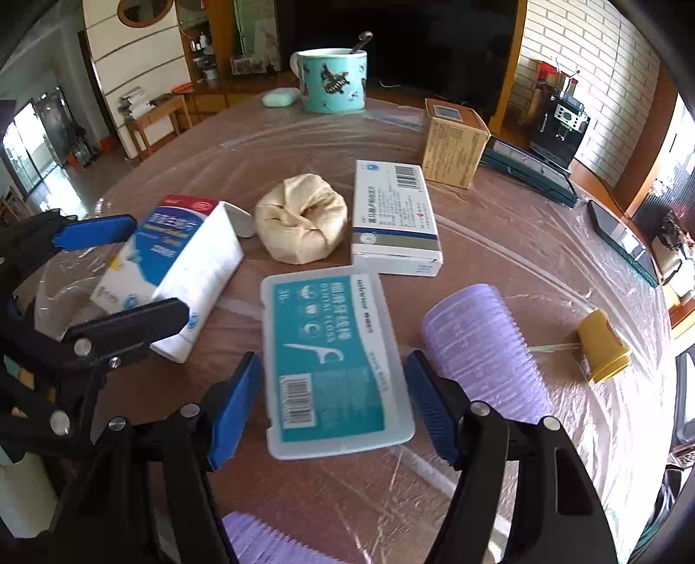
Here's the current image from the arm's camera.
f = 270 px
Which way would a fan aimed from the crumpled beige tissue at the purple hair roller push the air, left or right as seen by the camera?
Answer:
right
Using screen coordinates where y increases downward, is the dy needed to move a cursor from the crumpled beige tissue to the teal mug negative or positive?
Answer:
negative
In a pixel editor, which arrow, left or right, would you hold to drag a marker placed on the purple hair roller over to the teal mug?
Answer:
left
Which is safer from a crop that removes the top part of the photo, the teal mug or the crumpled beige tissue?
Answer:
the crumpled beige tissue
To bring the camera into contact with one of the teal mug or the purple hair roller, which needs more travel?
Answer:
the teal mug
A robot must reject the incorrect claim about distance to the camera. Which does it reject: the crumpled beige tissue is nearer or the teal mug is nearer?
Answer:
the teal mug is nearer
